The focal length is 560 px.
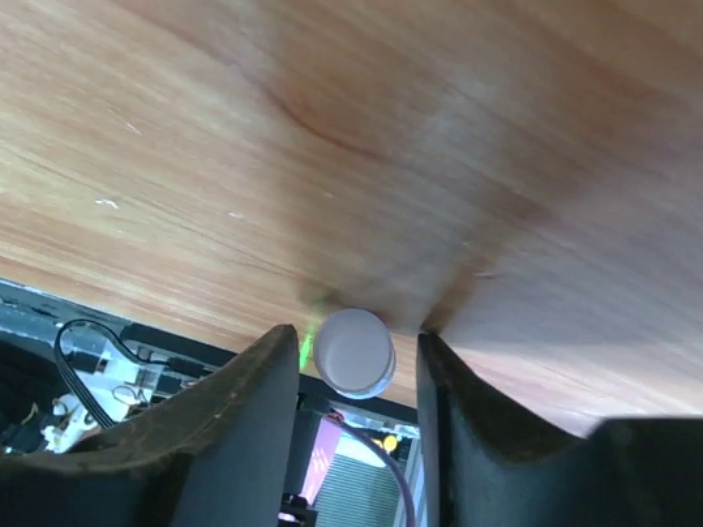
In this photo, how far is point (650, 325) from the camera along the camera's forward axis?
9.6cm

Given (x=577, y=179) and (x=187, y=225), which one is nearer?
(x=577, y=179)

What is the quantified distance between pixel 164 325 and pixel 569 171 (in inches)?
10.03

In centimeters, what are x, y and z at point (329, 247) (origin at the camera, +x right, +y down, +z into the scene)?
(-0.4, -0.3, 10.1)

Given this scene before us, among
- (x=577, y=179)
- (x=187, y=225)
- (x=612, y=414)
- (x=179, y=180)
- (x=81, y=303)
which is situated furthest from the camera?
(x=81, y=303)

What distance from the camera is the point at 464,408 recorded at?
8.7cm

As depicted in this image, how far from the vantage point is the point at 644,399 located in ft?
0.510

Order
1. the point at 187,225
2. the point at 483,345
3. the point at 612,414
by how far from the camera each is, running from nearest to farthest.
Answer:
the point at 187,225
the point at 483,345
the point at 612,414

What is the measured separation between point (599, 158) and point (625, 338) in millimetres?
64

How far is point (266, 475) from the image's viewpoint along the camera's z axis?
10.9 centimetres

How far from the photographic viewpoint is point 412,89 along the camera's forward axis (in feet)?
0.169

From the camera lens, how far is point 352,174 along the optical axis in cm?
7.1

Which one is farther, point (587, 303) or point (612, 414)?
point (612, 414)

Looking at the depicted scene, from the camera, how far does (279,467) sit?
125mm

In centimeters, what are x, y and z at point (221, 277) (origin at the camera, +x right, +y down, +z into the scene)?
(-3.3, 0.4, 14.6)

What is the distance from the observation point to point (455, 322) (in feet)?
0.419

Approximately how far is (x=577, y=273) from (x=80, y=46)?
0.231 feet

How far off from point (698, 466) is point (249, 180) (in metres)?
0.066

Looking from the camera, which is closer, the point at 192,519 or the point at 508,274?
the point at 192,519

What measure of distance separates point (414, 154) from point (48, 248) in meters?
0.141

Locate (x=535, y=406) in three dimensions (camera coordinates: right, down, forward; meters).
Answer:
(0.074, 0.057, 0.221)

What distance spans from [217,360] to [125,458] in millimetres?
253

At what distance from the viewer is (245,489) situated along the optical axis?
0.307 feet
